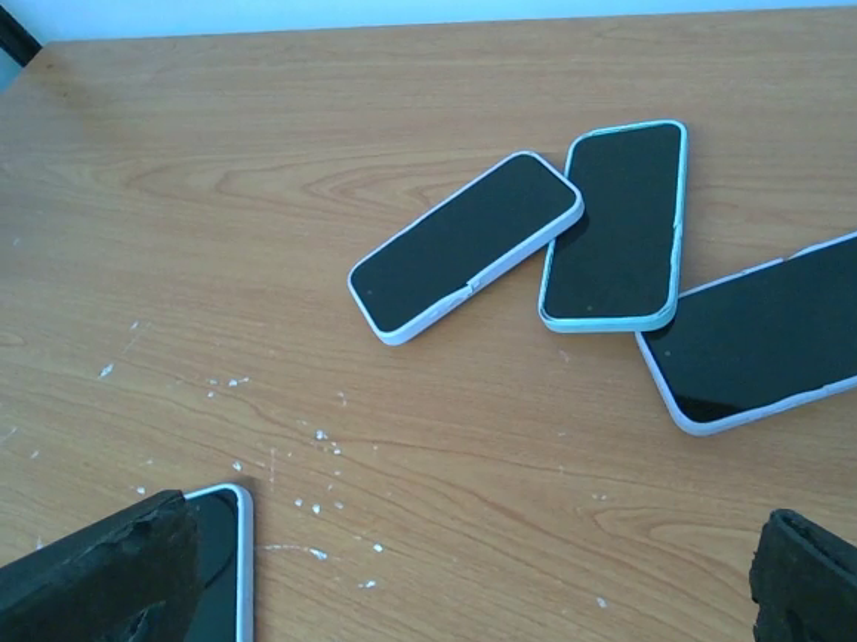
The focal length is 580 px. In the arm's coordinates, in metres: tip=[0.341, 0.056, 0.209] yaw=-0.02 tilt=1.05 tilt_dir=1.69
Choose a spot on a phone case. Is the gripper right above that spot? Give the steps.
Phone case: pixel (696, 428)
Going straight down, the gripper lands at: (590, 622)
Error right in the image: about 0.060 m
Error up in the image: about 0.082 m
Image right, in the arm's axes = (cos(yaw), sin(yaw)) = (cos(-0.02), sin(-0.02)) = (1.000, -0.020)
Image up, in the arm's axes = (-sin(yaw), cos(yaw)) = (0.020, 1.000)
Move = error right * image right + error up * image up = 0.060 * (1.000, -0.020) + 0.082 * (0.020, 1.000) = (0.062, 0.081) m
New position = tip + move = (0.341, 0.056) + (0.062, 0.081) = (0.403, 0.137) m
Length of the move = sqrt(0.062^2 + 0.081^2) = 0.102 m
Lined up (within 0.02 m)? 0.102 >= 0.02, so no
